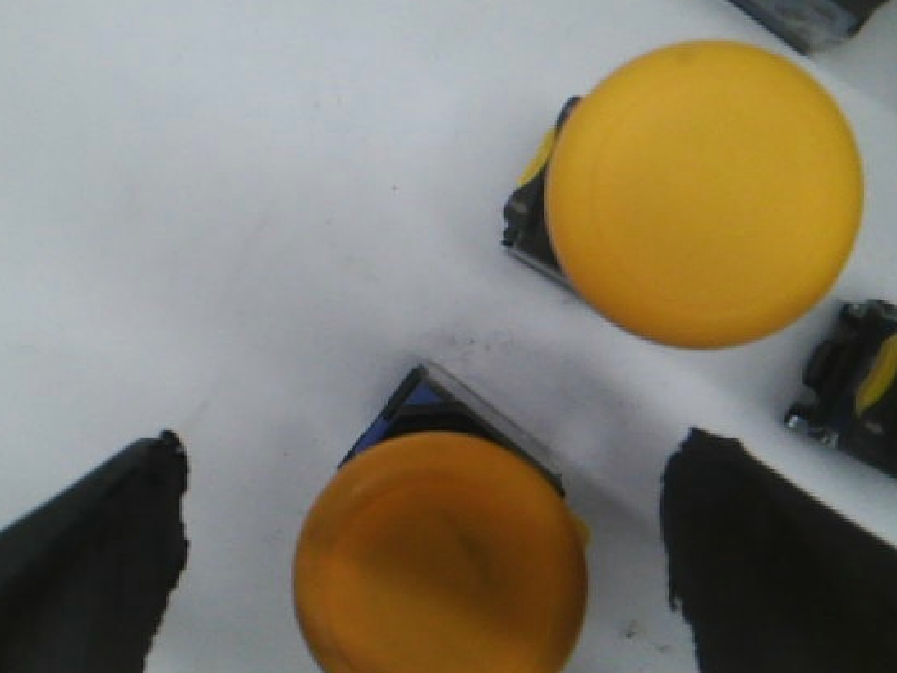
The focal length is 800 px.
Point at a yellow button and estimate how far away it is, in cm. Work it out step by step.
Pixel: (703, 186)
Edges: (547, 194), (861, 194)
Size in pixels = 861 - 547 = 314 px
Actual size ≈ 3.7 cm
Depth = focal length × actual size / size in pixels = 800 × 3.7 / 314 = 9.4 cm
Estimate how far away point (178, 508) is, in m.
0.113
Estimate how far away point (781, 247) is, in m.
0.098
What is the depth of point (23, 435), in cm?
18.1
